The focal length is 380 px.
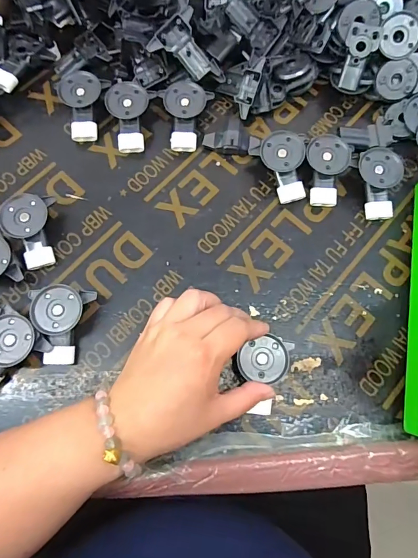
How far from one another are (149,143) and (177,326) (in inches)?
8.84

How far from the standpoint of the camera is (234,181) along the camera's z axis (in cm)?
40.0

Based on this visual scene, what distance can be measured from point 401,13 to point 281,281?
298 millimetres

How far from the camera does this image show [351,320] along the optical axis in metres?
0.36

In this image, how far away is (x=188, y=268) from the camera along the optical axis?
374mm

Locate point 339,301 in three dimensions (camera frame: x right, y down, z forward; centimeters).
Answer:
(12.5, 2.2, 36.6)

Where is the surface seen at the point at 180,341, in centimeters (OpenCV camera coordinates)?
(-2.1, 4.5, 28.3)

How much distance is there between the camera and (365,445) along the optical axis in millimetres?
325

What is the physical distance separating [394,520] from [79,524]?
0.78 metres

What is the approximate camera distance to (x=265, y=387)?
1.022 feet

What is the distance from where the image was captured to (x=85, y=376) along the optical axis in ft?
1.13

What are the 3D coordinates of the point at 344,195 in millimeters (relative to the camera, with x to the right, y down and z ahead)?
(141, -86, 397)

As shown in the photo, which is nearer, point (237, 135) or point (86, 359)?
point (86, 359)

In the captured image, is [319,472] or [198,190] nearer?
[319,472]

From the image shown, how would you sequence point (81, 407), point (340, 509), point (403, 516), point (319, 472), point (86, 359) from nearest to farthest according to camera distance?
point (81, 407)
point (319, 472)
point (86, 359)
point (340, 509)
point (403, 516)

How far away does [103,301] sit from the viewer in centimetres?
36.3

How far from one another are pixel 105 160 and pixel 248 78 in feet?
0.57

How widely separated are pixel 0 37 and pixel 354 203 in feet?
1.38

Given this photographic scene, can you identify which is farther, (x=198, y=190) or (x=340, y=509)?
(x=340, y=509)

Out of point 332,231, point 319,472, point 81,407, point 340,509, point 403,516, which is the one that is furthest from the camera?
point 403,516

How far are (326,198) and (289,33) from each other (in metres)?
0.19

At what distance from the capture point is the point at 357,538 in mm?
455

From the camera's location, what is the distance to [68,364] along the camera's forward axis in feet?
1.13
